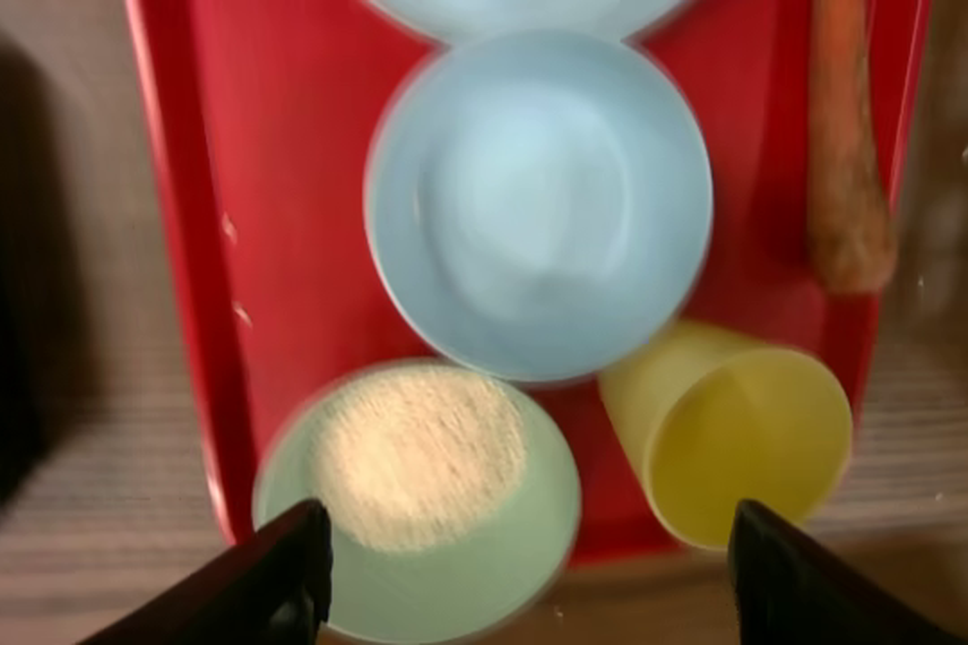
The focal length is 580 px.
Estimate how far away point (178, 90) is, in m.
0.20
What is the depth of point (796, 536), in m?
0.08
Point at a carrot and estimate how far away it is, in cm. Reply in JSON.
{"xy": [850, 217], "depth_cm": 23.8}
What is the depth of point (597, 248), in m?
0.25
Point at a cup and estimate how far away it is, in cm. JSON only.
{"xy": [726, 404], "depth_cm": 22.1}
